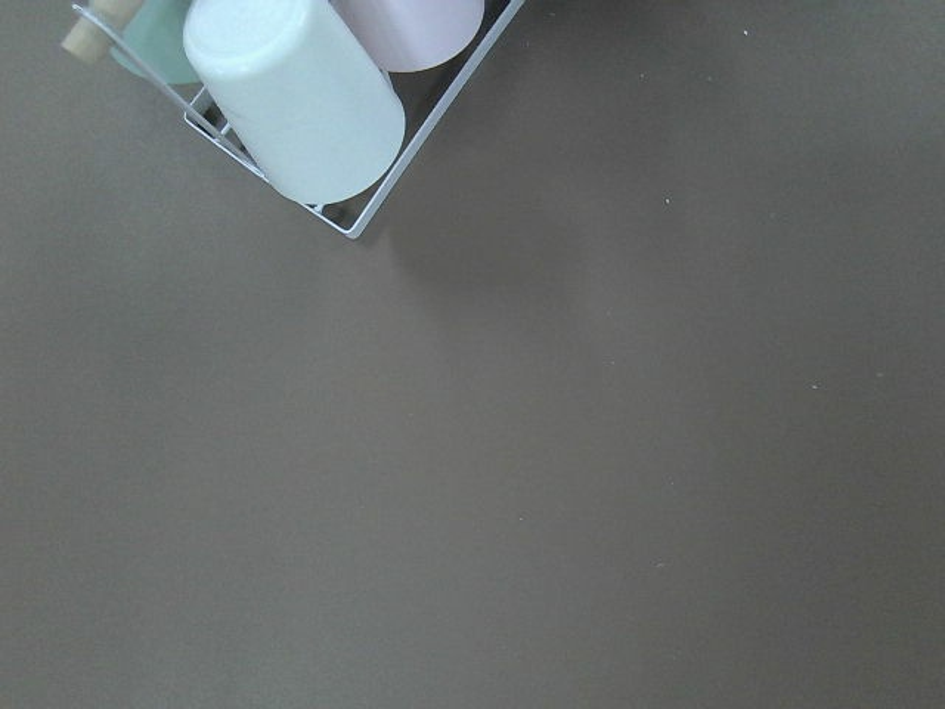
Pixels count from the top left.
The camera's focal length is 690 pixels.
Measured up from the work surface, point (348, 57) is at 13.3cm.
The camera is 39.9cm above the work surface.
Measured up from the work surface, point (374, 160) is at 9.4cm.
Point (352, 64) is 13.0cm above the work surface.
